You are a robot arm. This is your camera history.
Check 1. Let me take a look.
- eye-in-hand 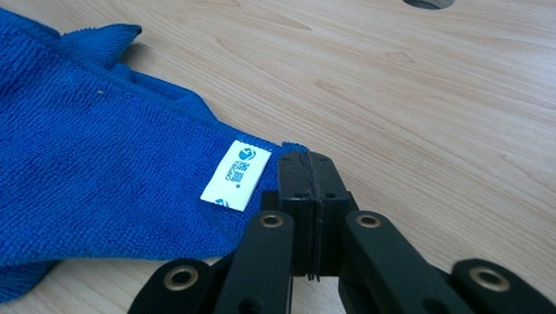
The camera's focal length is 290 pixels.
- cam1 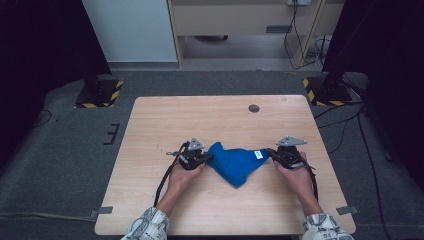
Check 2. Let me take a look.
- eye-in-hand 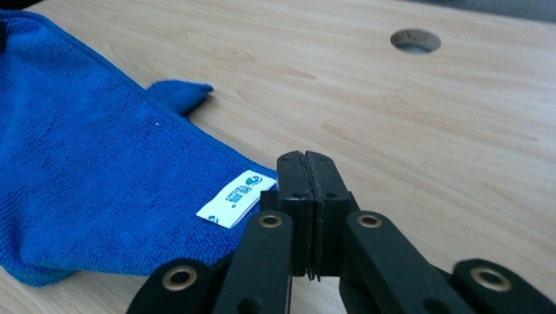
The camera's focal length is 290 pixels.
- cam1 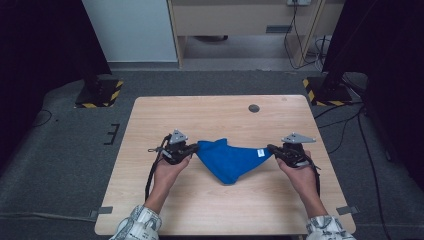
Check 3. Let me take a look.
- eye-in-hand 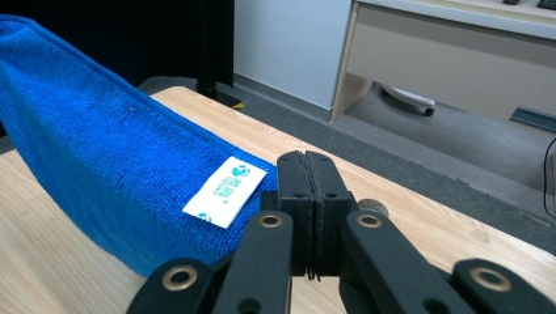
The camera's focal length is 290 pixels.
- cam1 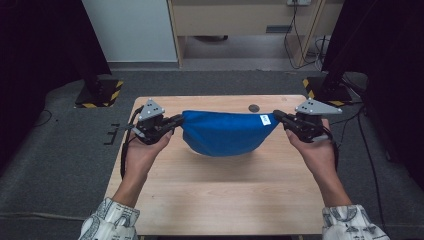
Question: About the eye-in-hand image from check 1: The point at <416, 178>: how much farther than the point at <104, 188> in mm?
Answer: by 30 millimetres

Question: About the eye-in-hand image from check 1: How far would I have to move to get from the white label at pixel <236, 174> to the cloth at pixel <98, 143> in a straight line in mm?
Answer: Approximately 70 millimetres.

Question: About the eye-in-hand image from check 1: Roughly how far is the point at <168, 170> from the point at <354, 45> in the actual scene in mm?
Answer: roughly 166 millimetres

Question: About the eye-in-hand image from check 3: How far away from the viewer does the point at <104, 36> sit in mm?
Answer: The point at <104, 36> sits about 1339 millimetres away.

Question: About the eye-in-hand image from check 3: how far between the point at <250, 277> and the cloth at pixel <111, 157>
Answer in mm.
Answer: About 130 millimetres, straight-line.

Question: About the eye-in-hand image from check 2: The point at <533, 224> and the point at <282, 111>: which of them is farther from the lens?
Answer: Farther: the point at <282, 111>

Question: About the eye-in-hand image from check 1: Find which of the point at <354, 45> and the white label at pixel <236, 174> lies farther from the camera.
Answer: The point at <354, 45>, by depth.

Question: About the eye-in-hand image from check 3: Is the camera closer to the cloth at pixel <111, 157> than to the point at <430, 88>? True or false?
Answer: true

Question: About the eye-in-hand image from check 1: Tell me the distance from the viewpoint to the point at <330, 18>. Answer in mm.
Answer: The depth is 239 millimetres.

